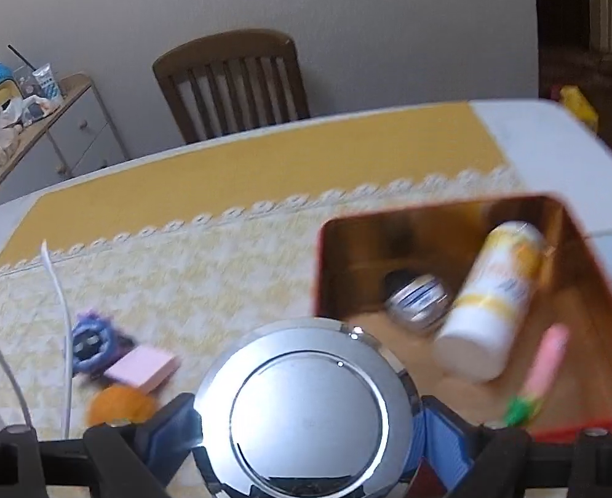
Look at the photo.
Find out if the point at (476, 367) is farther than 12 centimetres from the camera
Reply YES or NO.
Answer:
YES
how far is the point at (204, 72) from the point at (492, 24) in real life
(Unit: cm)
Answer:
about 79.8 centimetres
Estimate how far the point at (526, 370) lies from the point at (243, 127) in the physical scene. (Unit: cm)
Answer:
about 110.6 centimetres
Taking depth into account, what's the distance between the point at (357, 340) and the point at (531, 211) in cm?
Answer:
about 23.8 centimetres
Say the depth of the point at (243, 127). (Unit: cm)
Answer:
about 123.8 centimetres
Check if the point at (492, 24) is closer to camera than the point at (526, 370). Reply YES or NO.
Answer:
NO
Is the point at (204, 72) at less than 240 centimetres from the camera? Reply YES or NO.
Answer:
YES
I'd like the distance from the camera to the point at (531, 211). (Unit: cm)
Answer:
about 30.2 centimetres
